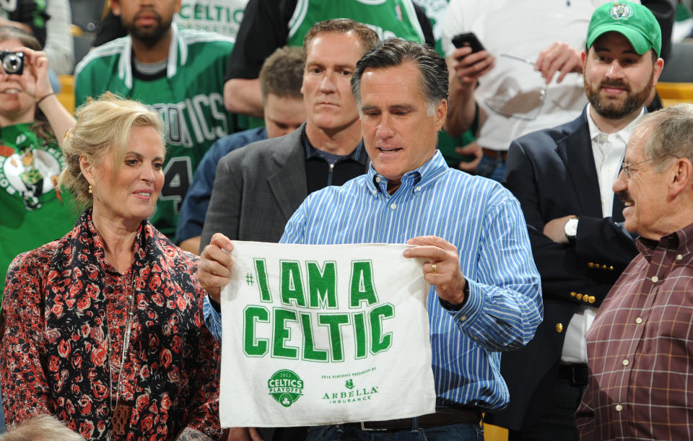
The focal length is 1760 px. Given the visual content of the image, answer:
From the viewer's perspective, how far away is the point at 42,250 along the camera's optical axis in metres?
6.21

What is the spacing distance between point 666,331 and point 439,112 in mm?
1054

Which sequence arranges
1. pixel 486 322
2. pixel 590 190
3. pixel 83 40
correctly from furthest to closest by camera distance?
pixel 83 40
pixel 590 190
pixel 486 322

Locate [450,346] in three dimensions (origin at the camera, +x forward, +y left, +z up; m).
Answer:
(5.38, -0.32, -0.39)

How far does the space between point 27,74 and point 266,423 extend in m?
4.04

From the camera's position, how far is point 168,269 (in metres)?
6.37

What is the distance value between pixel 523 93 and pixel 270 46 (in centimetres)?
153

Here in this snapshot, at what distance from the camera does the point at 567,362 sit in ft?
24.2

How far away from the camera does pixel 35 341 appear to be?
19.4ft

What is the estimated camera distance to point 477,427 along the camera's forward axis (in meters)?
5.40

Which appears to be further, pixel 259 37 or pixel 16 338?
pixel 259 37

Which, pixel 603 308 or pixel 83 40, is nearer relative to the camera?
pixel 603 308

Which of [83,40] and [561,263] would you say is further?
[83,40]

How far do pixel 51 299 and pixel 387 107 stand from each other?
1312 mm

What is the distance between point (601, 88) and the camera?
7.68 m

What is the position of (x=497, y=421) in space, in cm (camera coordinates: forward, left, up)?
(709, -61, -81)

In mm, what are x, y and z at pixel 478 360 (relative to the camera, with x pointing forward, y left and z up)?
(5348, -400, -425)

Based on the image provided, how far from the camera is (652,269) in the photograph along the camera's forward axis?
603 centimetres

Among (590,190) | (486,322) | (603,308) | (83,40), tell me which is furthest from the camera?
(83,40)

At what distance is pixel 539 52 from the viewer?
9242 mm

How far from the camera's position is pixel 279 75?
342 inches

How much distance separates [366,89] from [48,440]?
5.59ft

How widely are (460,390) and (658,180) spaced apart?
122cm
